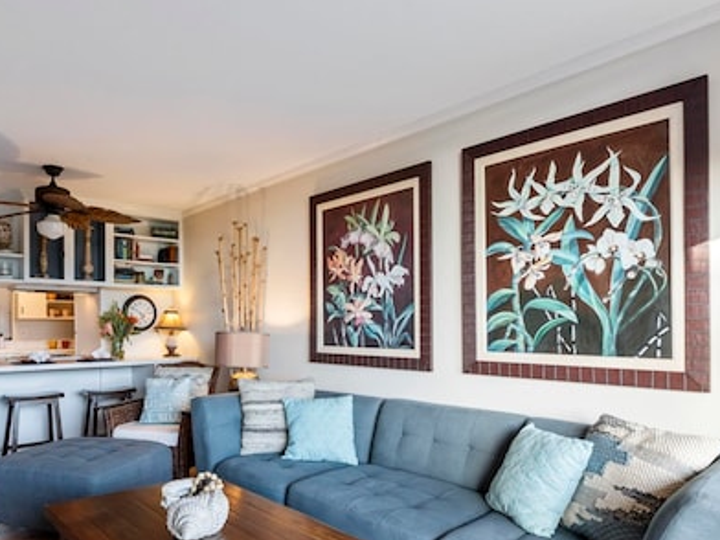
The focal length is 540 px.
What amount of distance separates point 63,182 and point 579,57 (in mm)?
3789

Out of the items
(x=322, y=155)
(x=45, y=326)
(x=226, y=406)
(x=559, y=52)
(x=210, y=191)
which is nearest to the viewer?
(x=559, y=52)

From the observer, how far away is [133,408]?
12.9 feet

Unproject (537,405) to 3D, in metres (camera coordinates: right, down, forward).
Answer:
(0.86, 0.68, 2.81)

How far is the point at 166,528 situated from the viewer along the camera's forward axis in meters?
1.83

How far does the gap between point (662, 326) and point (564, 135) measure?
99cm

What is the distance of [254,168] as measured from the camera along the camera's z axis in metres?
4.17

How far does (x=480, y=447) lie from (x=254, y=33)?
7.06 ft

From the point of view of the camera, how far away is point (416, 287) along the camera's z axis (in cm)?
334

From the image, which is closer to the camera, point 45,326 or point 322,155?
point 322,155

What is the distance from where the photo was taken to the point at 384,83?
2.88 m

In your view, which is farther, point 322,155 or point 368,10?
point 322,155

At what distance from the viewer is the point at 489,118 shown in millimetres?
3139

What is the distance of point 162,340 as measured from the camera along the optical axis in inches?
216

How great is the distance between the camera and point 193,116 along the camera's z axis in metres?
3.11

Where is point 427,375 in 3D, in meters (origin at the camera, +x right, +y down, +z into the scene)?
(0.38, 0.64, 3.27)

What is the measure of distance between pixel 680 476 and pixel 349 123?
7.95ft

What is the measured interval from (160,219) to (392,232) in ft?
9.79

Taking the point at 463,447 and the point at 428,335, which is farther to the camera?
the point at 428,335

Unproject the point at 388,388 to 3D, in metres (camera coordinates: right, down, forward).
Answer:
(0.17, 0.77, 3.47)

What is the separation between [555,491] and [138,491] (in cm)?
174

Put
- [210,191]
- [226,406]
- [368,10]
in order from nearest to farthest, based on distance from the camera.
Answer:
[368,10], [226,406], [210,191]

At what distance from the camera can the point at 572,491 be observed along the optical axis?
7.09 feet
